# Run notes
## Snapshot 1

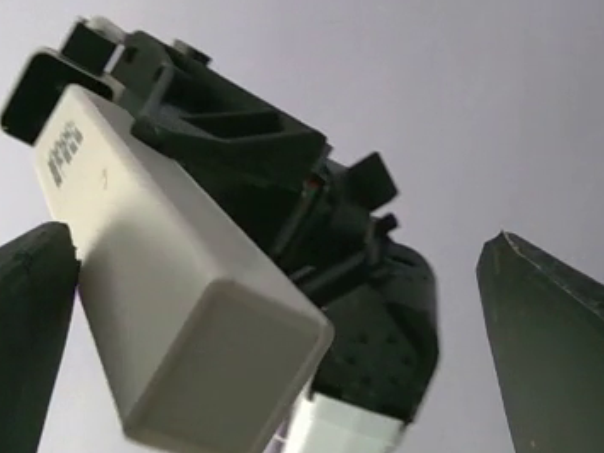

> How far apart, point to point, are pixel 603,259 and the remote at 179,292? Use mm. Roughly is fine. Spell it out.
six hundred eighty-eight millimetres
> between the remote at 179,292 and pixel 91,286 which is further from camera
pixel 91,286
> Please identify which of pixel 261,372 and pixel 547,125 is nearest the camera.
pixel 261,372
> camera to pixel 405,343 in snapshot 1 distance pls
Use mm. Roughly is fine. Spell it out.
three hundred fifty-seven millimetres
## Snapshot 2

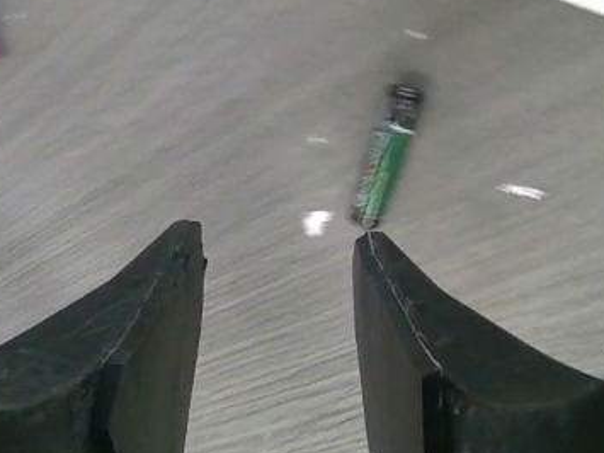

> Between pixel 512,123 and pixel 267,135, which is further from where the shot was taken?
pixel 267,135
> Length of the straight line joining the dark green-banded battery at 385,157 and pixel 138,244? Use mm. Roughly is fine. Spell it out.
one hundred seven millimetres
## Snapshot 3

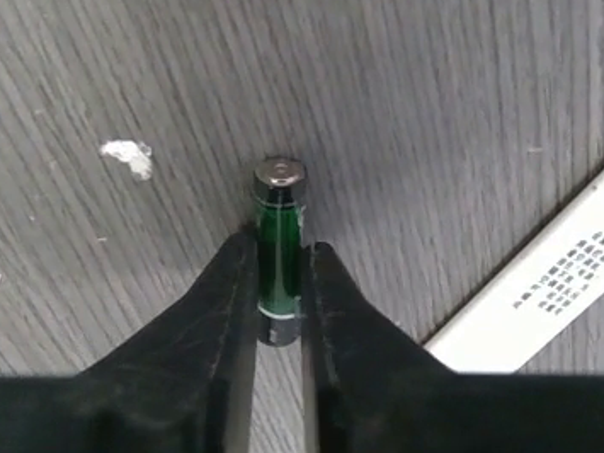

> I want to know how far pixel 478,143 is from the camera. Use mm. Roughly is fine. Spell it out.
one hundred fifty millimetres
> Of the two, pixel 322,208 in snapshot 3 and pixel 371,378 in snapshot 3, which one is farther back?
pixel 322,208 in snapshot 3
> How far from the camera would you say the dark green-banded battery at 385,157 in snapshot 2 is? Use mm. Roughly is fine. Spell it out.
two hundred twelve millimetres
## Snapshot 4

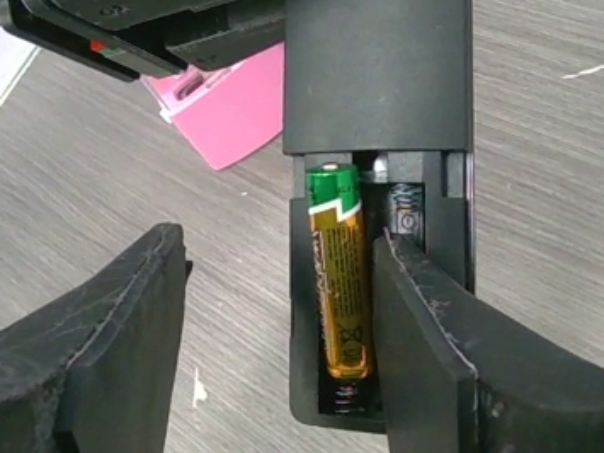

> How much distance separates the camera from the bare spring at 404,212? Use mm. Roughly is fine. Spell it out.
one hundred forty millimetres
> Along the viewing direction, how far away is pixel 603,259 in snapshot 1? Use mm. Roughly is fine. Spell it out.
seven hundred twenty-four millimetres
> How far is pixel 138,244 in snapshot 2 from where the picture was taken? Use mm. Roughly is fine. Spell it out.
two hundred seventy-two millimetres
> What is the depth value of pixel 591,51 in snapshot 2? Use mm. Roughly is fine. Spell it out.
one hundred seventy-nine millimetres
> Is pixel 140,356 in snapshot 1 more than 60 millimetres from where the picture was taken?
yes
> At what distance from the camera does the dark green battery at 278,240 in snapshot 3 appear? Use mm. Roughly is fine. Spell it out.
one hundred forty-three millimetres
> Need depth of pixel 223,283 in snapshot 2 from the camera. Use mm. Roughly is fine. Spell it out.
two hundred sixty-one millimetres
